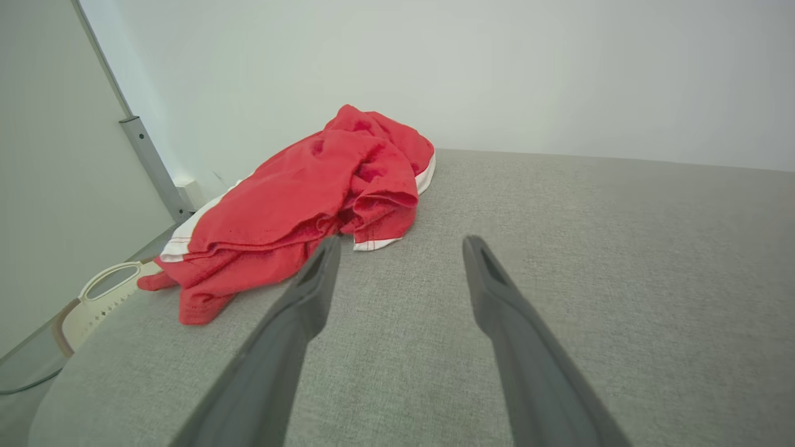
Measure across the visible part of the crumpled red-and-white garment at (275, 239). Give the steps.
Actual span ≈ 30.3 cm
Edges: (179, 308), (423, 136)
Apparent span = √((423 − 179)² + (308 − 136)²) = 299 px
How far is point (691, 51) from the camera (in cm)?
44.9
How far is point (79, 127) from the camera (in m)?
0.629
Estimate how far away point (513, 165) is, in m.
0.395
